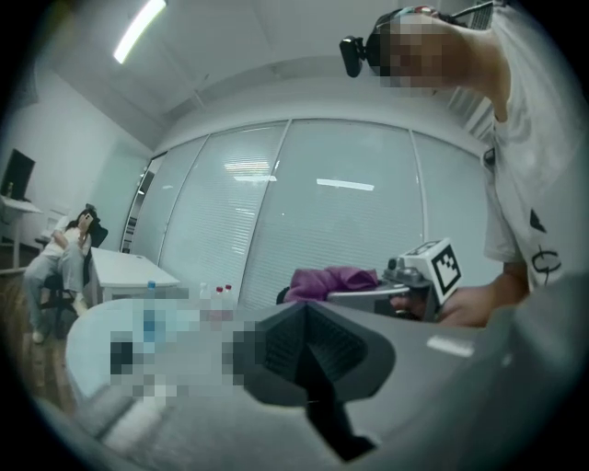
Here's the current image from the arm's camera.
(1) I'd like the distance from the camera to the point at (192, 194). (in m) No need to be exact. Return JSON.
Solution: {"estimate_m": 1.20}
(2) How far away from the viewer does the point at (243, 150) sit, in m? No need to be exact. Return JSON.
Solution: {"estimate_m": 1.19}
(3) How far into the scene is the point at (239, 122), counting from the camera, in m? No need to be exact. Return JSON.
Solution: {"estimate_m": 1.30}
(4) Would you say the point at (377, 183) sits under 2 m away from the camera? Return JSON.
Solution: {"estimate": true}
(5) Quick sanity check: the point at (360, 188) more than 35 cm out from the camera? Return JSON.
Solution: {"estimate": true}
